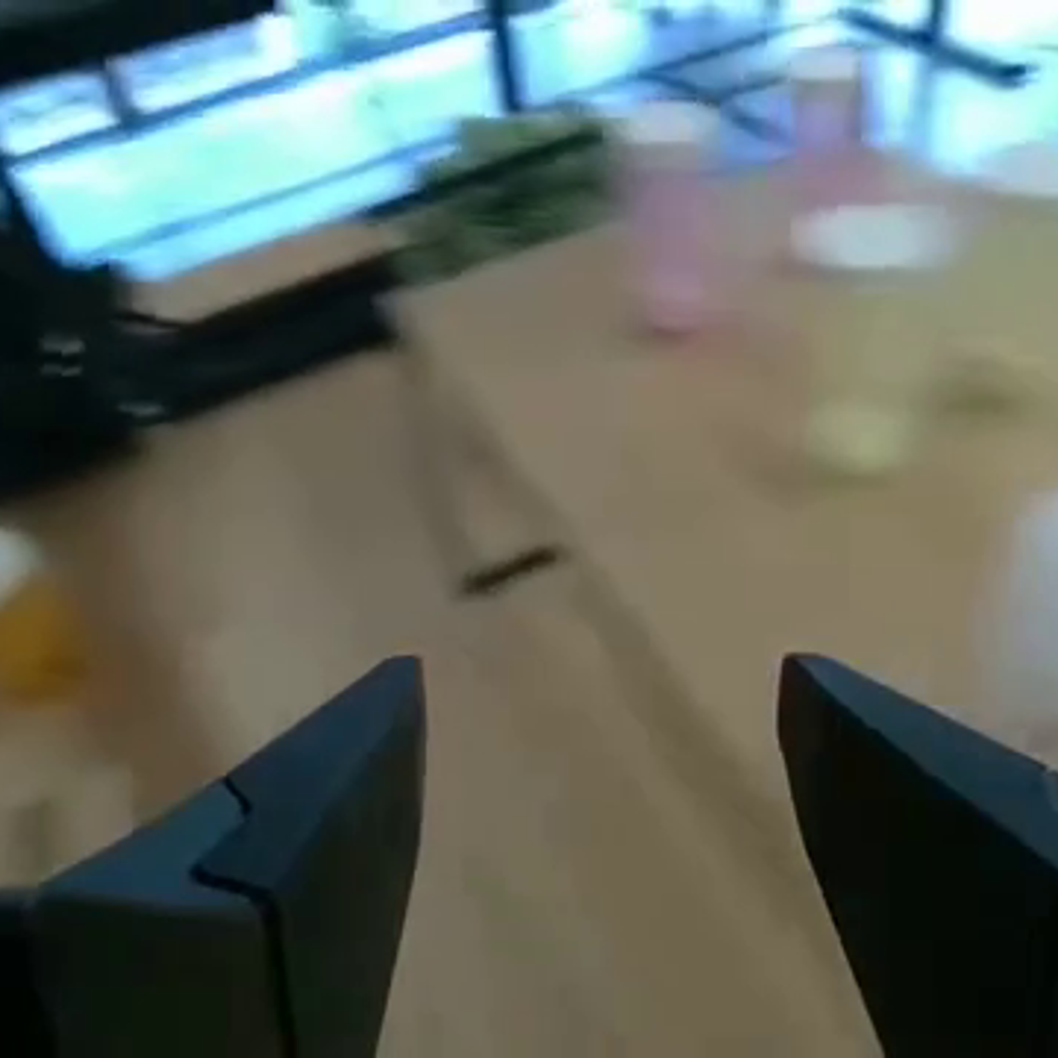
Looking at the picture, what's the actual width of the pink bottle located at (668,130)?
2.3 cm
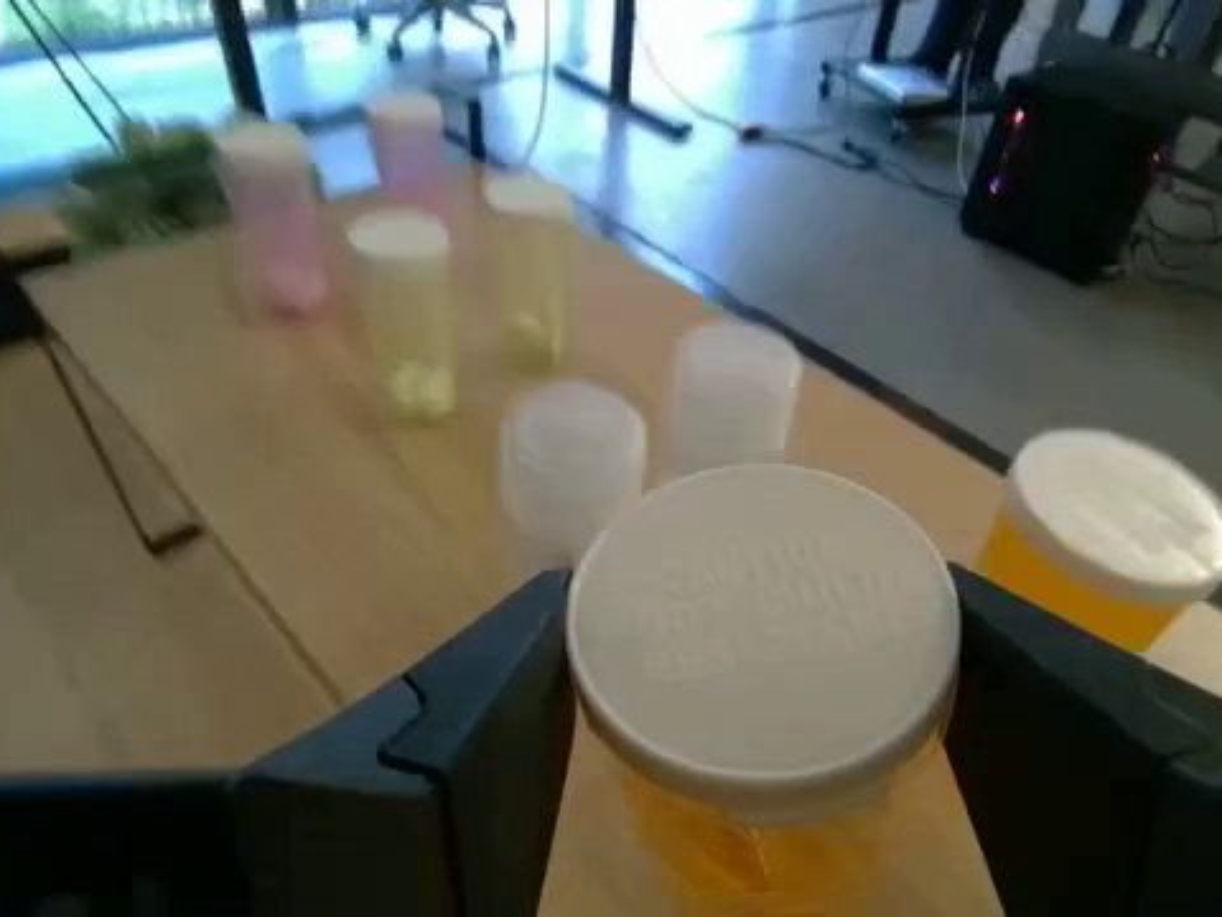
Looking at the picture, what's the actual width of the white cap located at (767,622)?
4.3 cm
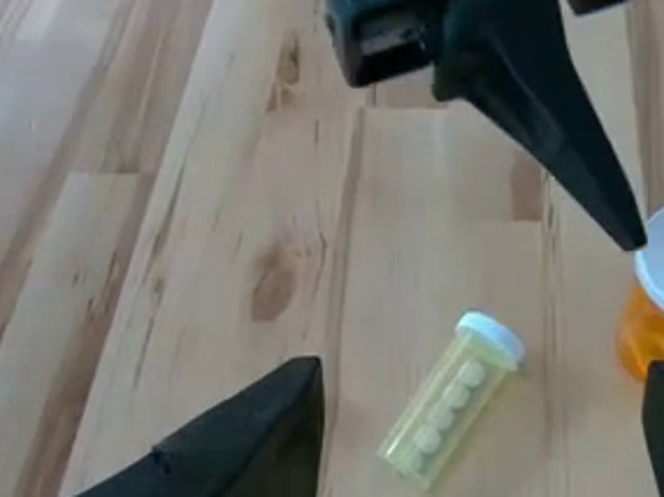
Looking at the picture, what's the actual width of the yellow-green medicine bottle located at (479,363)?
2.4 cm
